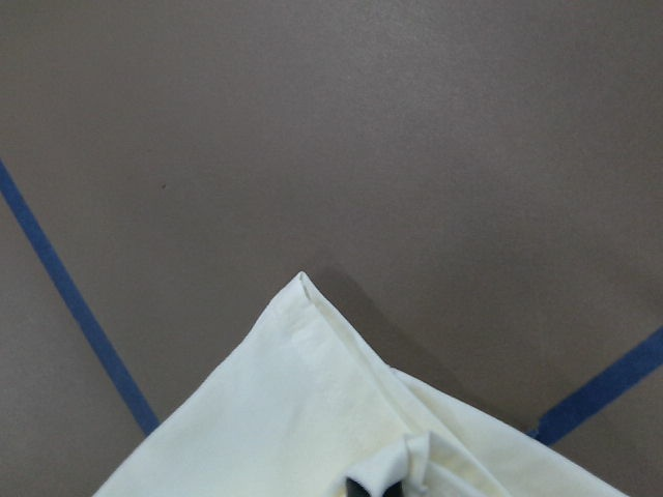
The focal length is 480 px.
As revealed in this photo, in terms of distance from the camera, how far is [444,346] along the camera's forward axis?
0.192 meters

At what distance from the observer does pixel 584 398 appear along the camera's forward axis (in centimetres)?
17.6

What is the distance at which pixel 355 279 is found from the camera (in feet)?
0.675

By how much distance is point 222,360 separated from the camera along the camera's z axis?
8.59 inches

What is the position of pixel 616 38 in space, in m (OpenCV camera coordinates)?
(0.112, -0.082, 0.188)

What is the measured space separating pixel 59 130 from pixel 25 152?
2.5cm

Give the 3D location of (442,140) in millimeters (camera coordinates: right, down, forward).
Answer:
(46, -45, 202)

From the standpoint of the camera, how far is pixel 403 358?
0.643 ft

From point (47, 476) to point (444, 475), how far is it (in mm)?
197

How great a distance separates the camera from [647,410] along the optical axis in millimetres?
170

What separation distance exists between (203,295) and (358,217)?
3.23 inches

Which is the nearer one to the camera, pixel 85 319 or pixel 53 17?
pixel 85 319

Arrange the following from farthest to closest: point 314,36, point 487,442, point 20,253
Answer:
point 20,253 → point 314,36 → point 487,442

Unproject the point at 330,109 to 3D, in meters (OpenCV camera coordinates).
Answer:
(-0.001, -0.063, 0.218)

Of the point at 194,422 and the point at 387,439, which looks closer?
the point at 387,439

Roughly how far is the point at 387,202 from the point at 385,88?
51mm

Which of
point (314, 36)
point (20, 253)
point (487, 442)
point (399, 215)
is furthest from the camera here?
point (20, 253)

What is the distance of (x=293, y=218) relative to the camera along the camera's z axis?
21.7 centimetres

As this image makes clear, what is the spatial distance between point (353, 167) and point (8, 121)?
0.206m

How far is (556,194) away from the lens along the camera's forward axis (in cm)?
18.7

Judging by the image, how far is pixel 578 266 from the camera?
18.2 centimetres

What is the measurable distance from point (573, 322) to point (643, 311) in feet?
0.079

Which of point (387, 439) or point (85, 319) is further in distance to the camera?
point (85, 319)
